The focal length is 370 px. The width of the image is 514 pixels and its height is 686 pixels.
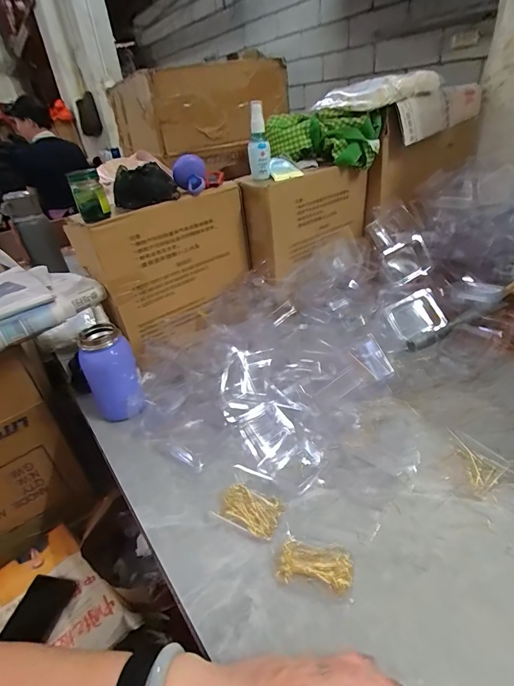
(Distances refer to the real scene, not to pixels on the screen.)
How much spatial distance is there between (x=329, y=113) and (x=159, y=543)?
76.9cm

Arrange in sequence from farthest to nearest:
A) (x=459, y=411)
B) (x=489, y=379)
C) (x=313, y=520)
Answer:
(x=489, y=379) → (x=459, y=411) → (x=313, y=520)

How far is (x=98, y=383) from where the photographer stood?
540 millimetres

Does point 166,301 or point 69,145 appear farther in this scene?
point 69,145

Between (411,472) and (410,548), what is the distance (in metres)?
0.092

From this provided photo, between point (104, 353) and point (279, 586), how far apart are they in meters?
0.360

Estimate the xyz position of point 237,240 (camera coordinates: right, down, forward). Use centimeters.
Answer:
(-3.8, -19.8, 70.5)

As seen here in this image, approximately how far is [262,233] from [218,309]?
0.559 feet

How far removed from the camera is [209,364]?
617 millimetres

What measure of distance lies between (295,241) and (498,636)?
626mm

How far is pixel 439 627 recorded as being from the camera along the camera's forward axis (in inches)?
12.50

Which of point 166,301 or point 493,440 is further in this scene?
point 166,301

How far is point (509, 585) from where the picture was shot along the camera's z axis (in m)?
0.335

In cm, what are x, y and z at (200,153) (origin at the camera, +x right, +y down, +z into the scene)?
(-12.5, -42.1, 81.4)

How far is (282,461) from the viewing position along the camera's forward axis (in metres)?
0.471

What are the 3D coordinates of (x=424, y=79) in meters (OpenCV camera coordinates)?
(0.320, -0.503, 0.700)

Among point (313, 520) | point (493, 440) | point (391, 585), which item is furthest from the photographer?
point (493, 440)

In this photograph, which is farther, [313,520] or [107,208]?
[107,208]

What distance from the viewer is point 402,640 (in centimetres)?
31.2

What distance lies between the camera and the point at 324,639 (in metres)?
0.315

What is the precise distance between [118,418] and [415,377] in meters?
0.470

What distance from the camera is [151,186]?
57.9 centimetres

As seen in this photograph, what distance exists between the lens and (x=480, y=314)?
0.657 m
